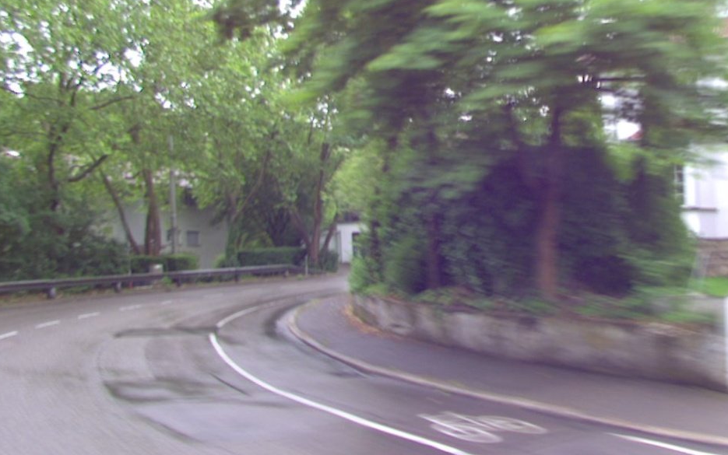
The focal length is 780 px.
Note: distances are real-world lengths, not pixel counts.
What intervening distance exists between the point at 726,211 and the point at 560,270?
13.7m

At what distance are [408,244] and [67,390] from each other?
693 cm

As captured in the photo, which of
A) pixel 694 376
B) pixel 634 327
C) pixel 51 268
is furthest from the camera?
pixel 51 268

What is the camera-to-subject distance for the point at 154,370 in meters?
13.0

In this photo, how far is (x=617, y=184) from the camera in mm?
13498

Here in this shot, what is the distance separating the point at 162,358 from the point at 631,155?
9.29 metres

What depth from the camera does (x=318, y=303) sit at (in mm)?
25342

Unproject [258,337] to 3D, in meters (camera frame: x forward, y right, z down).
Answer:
(17.40, -2.26, 2.35)

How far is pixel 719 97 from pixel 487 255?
4625 millimetres

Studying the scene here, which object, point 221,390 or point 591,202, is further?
point 591,202

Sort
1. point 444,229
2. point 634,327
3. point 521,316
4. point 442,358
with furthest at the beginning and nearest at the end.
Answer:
point 444,229, point 442,358, point 521,316, point 634,327

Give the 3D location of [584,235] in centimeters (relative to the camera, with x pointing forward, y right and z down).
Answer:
(1230, 358, 12)

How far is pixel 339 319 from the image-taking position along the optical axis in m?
19.8

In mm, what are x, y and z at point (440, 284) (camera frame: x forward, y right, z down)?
(14608, 1454, 1046)

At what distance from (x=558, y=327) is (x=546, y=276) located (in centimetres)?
113

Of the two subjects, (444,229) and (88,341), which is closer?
(444,229)

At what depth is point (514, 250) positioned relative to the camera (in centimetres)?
1242

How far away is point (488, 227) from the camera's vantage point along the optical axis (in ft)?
42.2

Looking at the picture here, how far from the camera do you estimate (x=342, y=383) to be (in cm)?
1116

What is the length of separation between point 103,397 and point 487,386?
4.87 metres

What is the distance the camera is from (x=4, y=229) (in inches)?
1275

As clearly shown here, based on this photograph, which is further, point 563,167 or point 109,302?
point 109,302

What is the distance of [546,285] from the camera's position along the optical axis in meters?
11.8
